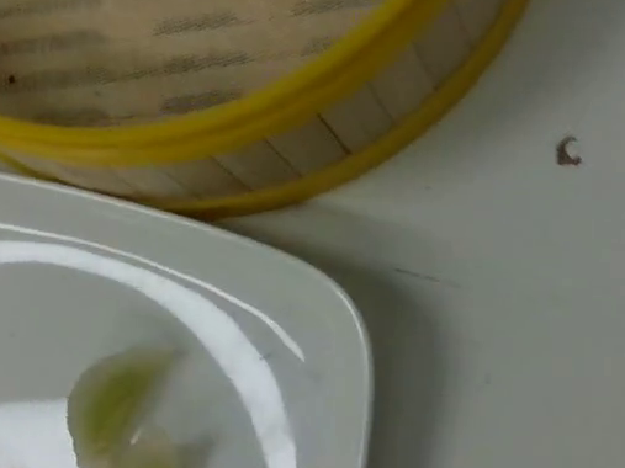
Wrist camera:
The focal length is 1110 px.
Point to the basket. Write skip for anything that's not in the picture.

286,104

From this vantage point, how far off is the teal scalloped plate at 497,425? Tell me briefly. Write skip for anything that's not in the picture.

skip

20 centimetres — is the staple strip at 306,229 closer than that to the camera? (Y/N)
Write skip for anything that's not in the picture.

skip

